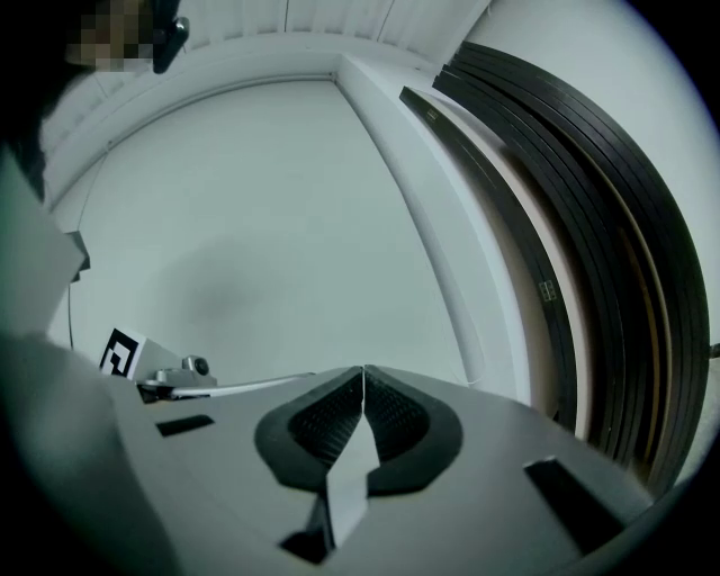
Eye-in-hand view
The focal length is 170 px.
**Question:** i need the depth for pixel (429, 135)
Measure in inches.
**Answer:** Roughly 18.3 inches from the viewpoint.

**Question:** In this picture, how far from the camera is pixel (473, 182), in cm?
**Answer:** About 43.2 centimetres.

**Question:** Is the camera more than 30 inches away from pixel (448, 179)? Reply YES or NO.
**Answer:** NO

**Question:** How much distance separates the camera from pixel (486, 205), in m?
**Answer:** Its depth is about 0.418 metres.

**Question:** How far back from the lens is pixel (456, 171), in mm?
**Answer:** Its depth is about 445 millimetres.

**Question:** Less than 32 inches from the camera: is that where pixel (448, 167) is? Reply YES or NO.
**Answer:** YES

